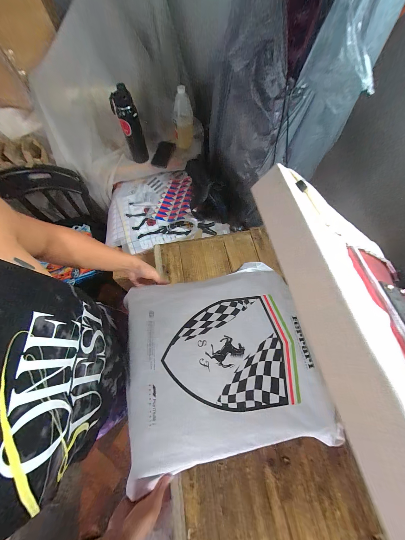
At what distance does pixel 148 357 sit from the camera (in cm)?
46.3

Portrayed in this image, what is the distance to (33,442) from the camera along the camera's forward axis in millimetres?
182

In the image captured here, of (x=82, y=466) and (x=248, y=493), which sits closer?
(x=248, y=493)

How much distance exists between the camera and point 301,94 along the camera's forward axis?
1.405 feet

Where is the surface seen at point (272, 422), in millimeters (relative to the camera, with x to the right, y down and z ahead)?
(159, 347, 416)

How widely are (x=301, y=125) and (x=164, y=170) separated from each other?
68.0 centimetres

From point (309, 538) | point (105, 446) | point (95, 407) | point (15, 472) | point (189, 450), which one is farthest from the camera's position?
point (105, 446)

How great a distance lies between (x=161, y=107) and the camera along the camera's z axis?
86.2 centimetres

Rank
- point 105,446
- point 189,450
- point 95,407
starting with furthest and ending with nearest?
1. point 105,446
2. point 189,450
3. point 95,407

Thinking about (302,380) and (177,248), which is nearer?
(302,380)

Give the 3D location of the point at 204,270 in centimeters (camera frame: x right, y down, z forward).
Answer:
(0.7, 0.1, 73.7)

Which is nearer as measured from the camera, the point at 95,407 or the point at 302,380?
the point at 95,407

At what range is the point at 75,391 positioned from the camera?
0.261 m

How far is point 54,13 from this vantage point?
0.689 meters

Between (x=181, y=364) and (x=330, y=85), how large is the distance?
2.234 ft

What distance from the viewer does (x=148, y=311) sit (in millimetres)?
507

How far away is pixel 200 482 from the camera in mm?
477

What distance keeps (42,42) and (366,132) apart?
53.51 inches

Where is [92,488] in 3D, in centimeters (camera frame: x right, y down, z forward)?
(-60.7, 120.3, 100.6)

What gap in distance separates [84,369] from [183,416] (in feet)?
0.861

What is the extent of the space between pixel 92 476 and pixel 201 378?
49.21 inches

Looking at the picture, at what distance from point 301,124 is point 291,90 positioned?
0.301 ft

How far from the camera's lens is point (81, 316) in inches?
11.58
